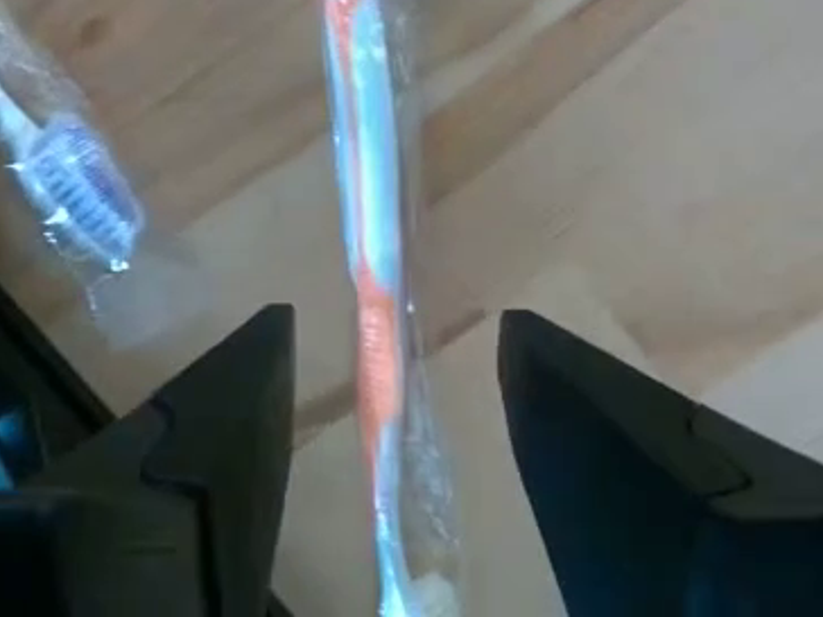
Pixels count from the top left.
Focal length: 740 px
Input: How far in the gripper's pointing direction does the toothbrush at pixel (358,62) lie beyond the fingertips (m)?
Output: 0.050m.
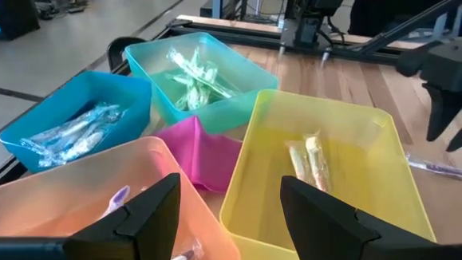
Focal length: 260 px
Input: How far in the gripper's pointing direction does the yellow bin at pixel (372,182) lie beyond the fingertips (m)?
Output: 0.214m.
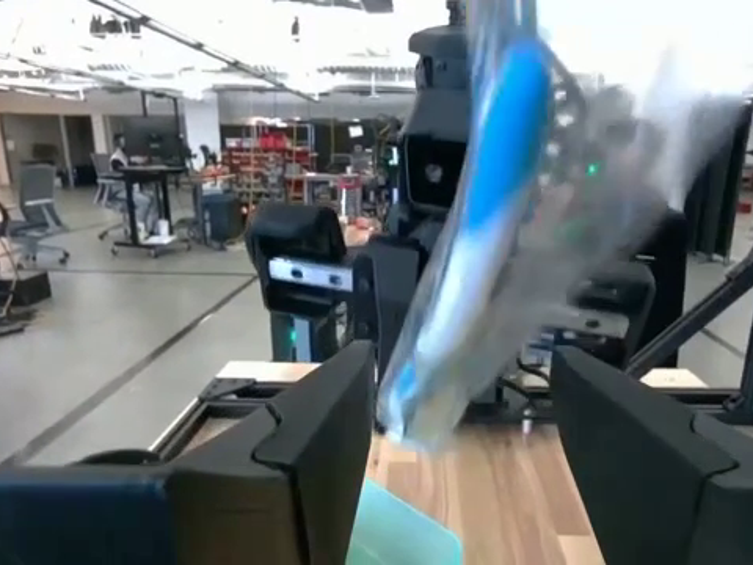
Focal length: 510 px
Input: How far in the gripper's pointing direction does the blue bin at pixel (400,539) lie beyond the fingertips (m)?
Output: 0.219m.
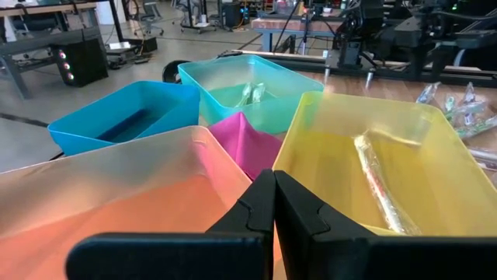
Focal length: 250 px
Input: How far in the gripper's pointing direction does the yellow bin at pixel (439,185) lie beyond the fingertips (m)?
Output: 0.192m.
